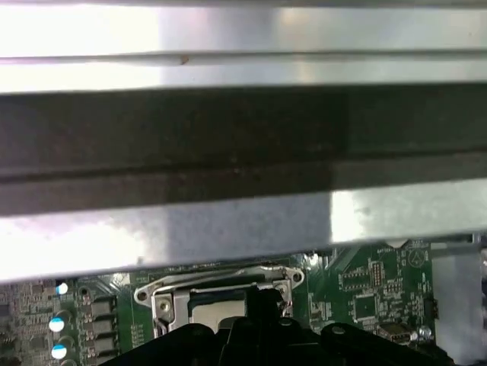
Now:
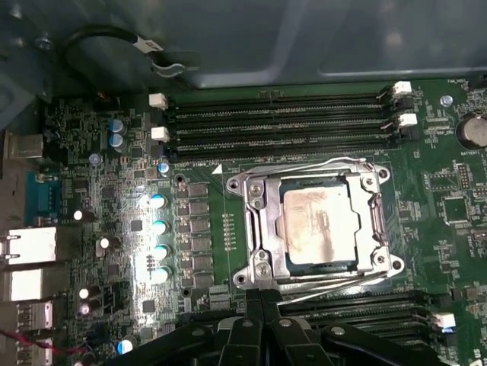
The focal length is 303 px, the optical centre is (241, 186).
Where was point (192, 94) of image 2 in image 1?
hidden
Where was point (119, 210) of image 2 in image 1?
[18, 328]
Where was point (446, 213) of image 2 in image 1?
[355, 311]
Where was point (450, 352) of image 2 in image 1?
out of view
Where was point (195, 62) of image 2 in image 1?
hidden
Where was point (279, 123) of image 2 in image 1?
hidden
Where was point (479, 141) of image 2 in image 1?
[393, 245]
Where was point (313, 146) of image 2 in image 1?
hidden
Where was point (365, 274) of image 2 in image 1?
out of view
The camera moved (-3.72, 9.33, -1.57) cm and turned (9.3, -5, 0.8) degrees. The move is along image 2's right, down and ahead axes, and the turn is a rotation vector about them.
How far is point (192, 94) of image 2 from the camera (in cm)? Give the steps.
Match in image 1: hidden, so can't triangulate
Depth by eye ≈ 19.0 cm
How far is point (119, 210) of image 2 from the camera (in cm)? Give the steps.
Match in image 1: (18, 328)
Lens distortion: small
Without the rotation = (18, 328) rotated by (-9.3, 5, -0.8) degrees = (40, 385)
Shift in y = 385 - 210 = 175 px
Pixels from centre = 385 - 186 = 199 px
Depth = (focal length * move down - pixels from centre * move ahead) / shift = (303 * 9.33 - 199 * (-1.57)) / 175 = (2826.99 - (-312.43)) / 175 = 3139.42 / 175 = 17.9 cm
